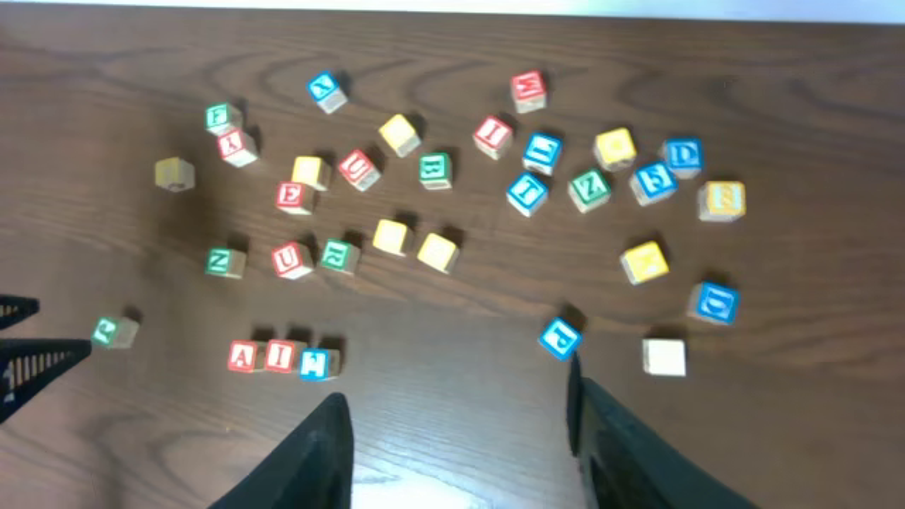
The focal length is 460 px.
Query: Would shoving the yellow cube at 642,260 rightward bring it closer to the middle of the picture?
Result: no
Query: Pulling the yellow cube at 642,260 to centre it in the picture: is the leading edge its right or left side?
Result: left
